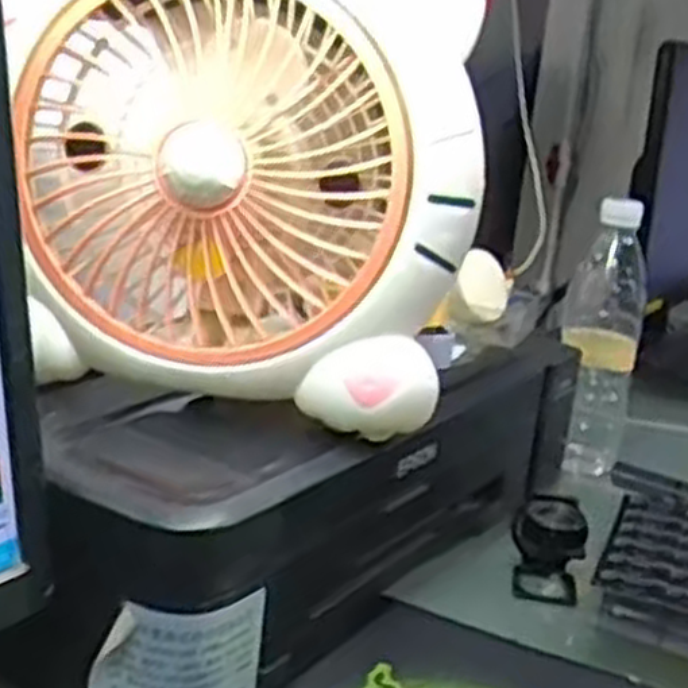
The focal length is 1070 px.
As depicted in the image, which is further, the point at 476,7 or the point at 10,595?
the point at 476,7

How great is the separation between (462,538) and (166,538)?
0.299 meters

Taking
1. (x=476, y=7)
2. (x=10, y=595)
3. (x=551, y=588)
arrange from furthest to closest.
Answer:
(x=551, y=588)
(x=476, y=7)
(x=10, y=595)

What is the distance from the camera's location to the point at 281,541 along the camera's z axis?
49.3 cm

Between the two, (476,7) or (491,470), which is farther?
(491,470)

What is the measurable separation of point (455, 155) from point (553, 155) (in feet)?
4.882

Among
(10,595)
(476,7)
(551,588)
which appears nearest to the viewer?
(10,595)

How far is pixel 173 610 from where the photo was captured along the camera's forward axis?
0.464 metres

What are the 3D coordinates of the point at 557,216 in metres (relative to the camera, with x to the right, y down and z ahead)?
(0.405, -0.241, 2.027)

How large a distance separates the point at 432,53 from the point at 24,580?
306 mm

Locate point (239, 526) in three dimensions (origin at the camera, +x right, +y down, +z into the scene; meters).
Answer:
(-0.046, 0.080, 0.472)

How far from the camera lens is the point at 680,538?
0.679 m

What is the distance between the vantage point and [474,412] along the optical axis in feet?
2.450

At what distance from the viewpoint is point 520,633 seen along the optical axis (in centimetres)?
69.7

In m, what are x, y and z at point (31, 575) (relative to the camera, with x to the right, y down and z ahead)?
(-0.136, 0.101, 0.472)

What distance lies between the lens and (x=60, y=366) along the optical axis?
1.844 feet

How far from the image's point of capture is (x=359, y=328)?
0.531m

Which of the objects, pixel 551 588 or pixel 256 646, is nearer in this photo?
pixel 256 646

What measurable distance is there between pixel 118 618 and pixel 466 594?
1.034 feet

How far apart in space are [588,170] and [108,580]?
1.618 m

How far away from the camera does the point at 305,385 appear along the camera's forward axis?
1.779 ft

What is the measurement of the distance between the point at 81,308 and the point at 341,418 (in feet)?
0.466

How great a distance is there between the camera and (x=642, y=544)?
65.9 cm
